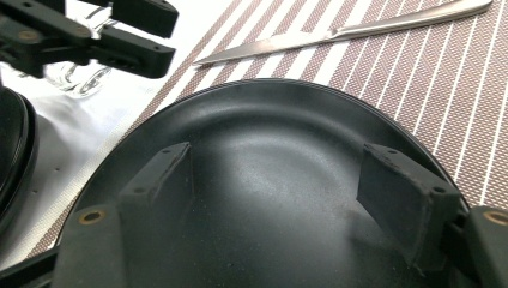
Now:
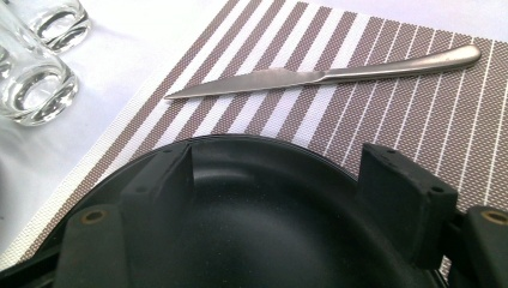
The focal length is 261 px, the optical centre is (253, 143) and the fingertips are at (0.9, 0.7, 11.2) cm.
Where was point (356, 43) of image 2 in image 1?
[369, 2]
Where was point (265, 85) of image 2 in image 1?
[282, 47]
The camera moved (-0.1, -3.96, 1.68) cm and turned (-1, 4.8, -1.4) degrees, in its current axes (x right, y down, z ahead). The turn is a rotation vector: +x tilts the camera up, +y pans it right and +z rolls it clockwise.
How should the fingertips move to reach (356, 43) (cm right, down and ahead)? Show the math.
In image 1: (369, 2)
Lens distortion: small
Corrected for the turn = (369, 2) rotated by (1, -4.8, 1.4) degrees = (348, 3)
Shift in y = 3 - 43 = -40 px
Pixels from centre = 3 - 143 = -140 px
Depth = (focal length * move down - pixels from centre * move ahead) / shift = (261 * (-3.96) - (-140) * 1.68) / (-40) = (-1033.56 - (-235.2)) / (-40) = -798.36 / (-40) = 20.0 cm
Right of the camera = (x - centre x) * depth / focal length = (356 - 253) * 20.0 / 261 = 7.9 cm
Down from the camera = (y - centre y) * depth / focal length = (43 - 143) * 20.0 / 261 = -7.7 cm
Offset = (right, down, depth) - fingertips = (7.9, -7.7, 20.0) - (0.9, 0.7, 11.2) = (7.0, -8.4, 8.8) cm
Between the fingers? no
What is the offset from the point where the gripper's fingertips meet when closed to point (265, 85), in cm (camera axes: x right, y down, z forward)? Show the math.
In image 1: (282, 47)
Lens distortion: small
Corrected for the turn = (282, 47) rotated by (1, -4.8, 1.4) degrees = (263, 43)
Shift in y = 43 - 85 = -42 px
Pixels from centre = 43 - 143 = -100 px
Depth = (focal length * move down - pixels from centre * move ahead) / shift = (261 * (-3.96) - (-100) * 1.68) / (-42) = (-1033.56 - (-168)) / (-42) = -865.56 / (-42) = 20.6 cm
Right of the camera = (x - centre x) * depth / focal length = (265 - 253) * 20.6 / 261 = 0.9 cm
Down from the camera = (y - centre y) * depth / focal length = (85 - 143) * 20.6 / 261 = -4.6 cm
Offset = (right, down, depth) - fingertips = (0.9, -4.6, 20.6) - (0.9, 0.7, 11.2) = (0.0, -5.3, 9.4) cm
Between the fingers? no
